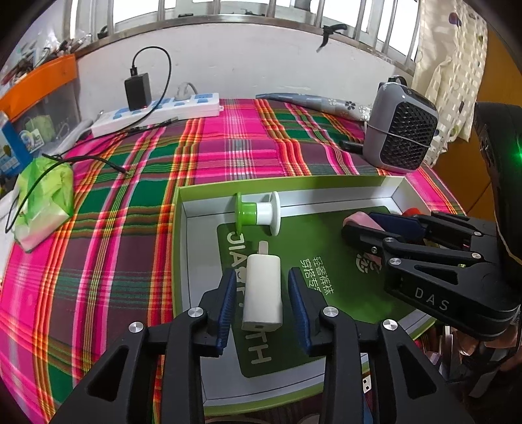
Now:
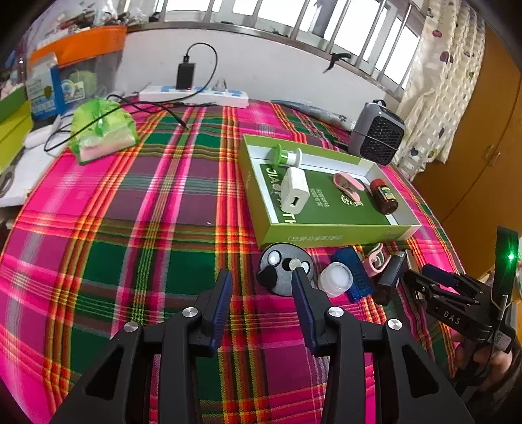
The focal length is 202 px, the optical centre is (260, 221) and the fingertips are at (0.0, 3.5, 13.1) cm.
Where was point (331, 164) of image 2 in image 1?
[339, 195]
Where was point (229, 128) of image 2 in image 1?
[184, 158]
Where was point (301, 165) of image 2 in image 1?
[285, 214]
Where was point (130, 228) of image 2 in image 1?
[69, 354]
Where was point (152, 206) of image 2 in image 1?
[82, 325]
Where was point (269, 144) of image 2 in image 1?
[226, 192]
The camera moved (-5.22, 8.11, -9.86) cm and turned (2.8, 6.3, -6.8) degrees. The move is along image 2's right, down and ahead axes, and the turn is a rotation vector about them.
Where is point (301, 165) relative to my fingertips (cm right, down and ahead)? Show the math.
Same point in image 1: (285, 214)
Lens distortion: small
Without the rotation = (285, 214) rotated by (-2.8, -6.3, 6.8) degrees = (263, 226)
Parallax in y = 226 - 165 = 61 px
Pixels from centre = 226 - 221 = 5 px
Depth = (focal length * move down - pixels from centre * move ahead) / parallax = (202 * 8.11 - 5 * (-9.86)) / 61 = (1638.22 - (-49.3)) / 61 = 1687.52 / 61 = 27.7 cm
Right of the camera ~ 5.9 cm
Down from the camera ~ -8.1 cm
Offset = (right, down, depth) - fingertips = (5.9, -8.1, 27.7) - (0.0, 3.5, 13.1) = (5.9, -11.6, 14.6) cm
Between the fingers? no
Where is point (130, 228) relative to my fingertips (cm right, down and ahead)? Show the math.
Same point in image 1: (69, 354)
Lens distortion: too large to triangulate
Depth by eye ~ 14.9 cm
Right of the camera ~ -11.3 cm
Down from the camera ~ 0.6 cm
Offset = (right, down, depth) - fingertips = (-11.3, 0.6, 14.9) - (0.0, 3.5, 13.1) = (-11.3, -2.9, 1.8) cm
Between the fingers? no
